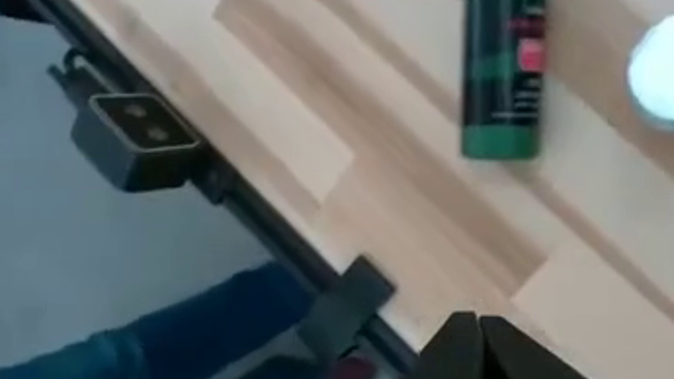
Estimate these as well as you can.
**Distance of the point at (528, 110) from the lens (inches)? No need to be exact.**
10 inches.

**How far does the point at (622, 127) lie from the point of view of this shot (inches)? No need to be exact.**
10 inches.

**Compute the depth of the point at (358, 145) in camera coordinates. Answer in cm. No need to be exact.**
31 centimeters.

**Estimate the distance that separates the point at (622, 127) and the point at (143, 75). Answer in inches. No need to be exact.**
10 inches.

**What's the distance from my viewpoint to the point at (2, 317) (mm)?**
1857 millimeters.

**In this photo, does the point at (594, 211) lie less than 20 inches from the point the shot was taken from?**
Yes.

